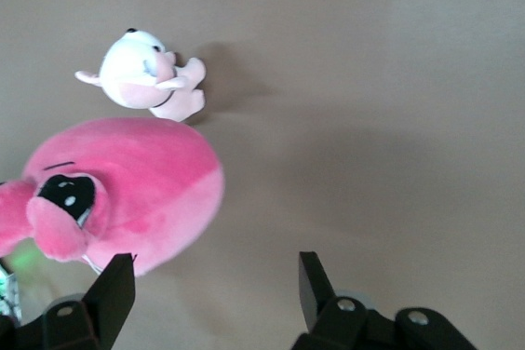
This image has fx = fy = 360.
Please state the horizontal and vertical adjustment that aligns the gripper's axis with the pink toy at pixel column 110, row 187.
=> 7.2 cm left, then 1.7 cm up
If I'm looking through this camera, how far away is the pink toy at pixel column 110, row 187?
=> 23.2 cm
